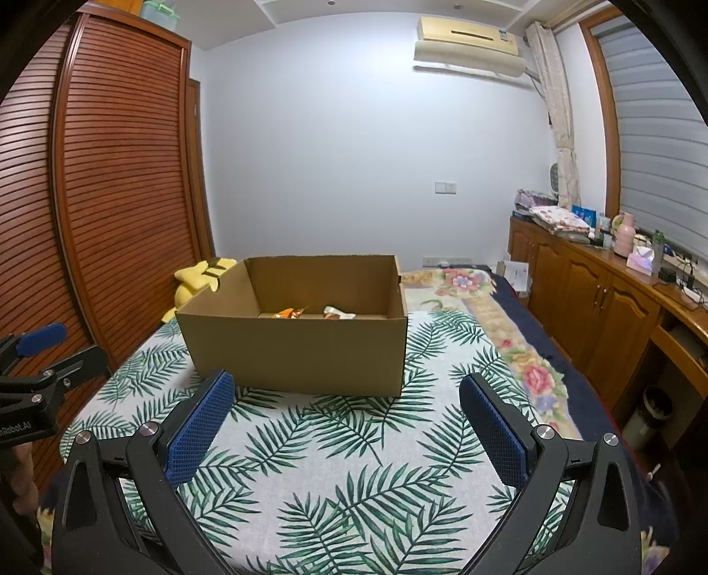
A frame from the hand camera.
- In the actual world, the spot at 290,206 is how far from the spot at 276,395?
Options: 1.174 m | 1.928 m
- 1.928 m
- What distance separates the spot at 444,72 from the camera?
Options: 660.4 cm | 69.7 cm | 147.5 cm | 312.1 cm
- 147.5 cm
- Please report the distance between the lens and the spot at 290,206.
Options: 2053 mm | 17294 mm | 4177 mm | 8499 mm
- 2053 mm
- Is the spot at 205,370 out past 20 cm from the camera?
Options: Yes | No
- Yes
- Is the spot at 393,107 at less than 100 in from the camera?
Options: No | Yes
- Yes
